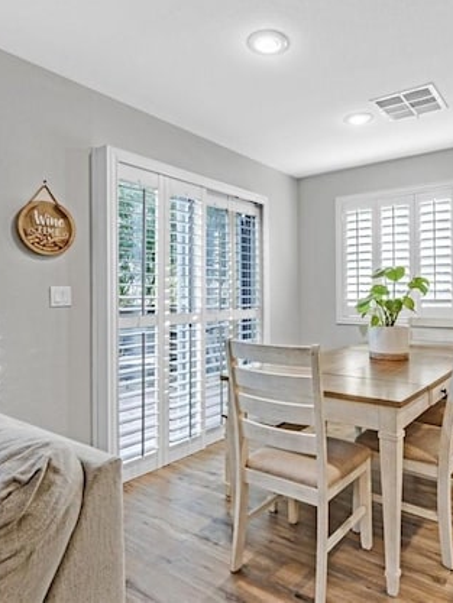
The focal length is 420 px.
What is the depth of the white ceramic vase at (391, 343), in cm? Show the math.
Edge pixels: (367, 342), (410, 342)
Actual size ≈ 25.7 cm
Size in pixels = 410 - 367 = 43 px
Depth = focal length · actual size / size in pixels = 420 · 25.7 / 43 = 251.0 cm
